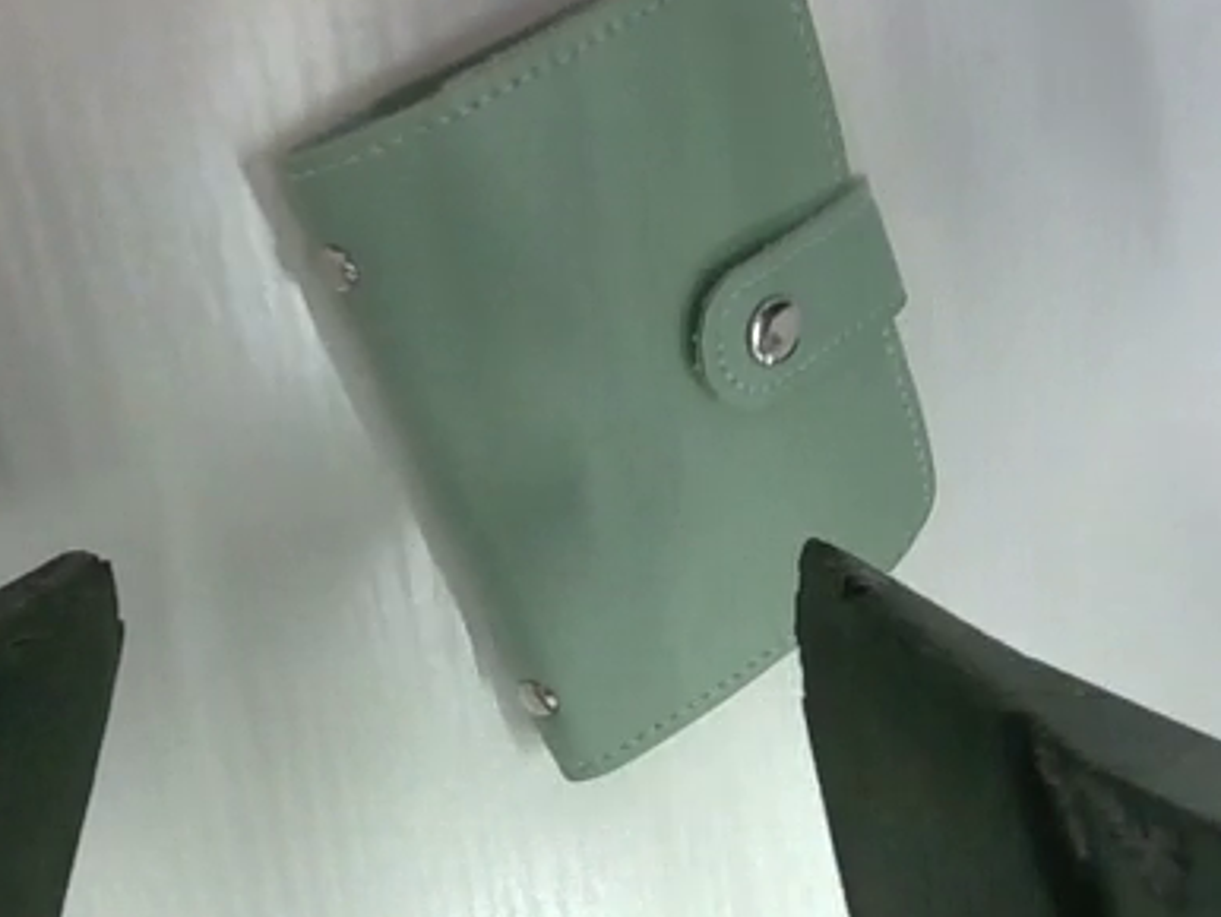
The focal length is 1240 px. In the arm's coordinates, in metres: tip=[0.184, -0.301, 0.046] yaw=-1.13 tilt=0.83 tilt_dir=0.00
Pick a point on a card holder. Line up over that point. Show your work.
Card holder: at (621, 292)
Where the gripper would land: (353, 525)
Offset right in the image ≈ 0.032 m
Offset up in the image ≈ 0.033 m
Image right, in the arm's axes = (cos(yaw), sin(yaw)) = (cos(-1.13), sin(-1.13)) = (0.427, -0.904)
Image up, in the arm's axes = (-sin(yaw), cos(yaw)) = (0.904, 0.427)
Move = offset right × image right + offset up × image up = 0.032 × (0.427, -0.904) + 0.033 × (0.904, 0.427) = (0.043, -0.015) m
New position = tip + move = (0.184, -0.301) + (0.043, -0.015) = (0.227, -0.316) m
Distance to move = √(0.043² + (-0.015)²) = 0.046 m
Lined up to begin with (within 0.02 m)? 0.046 ≥ 0.02, so no
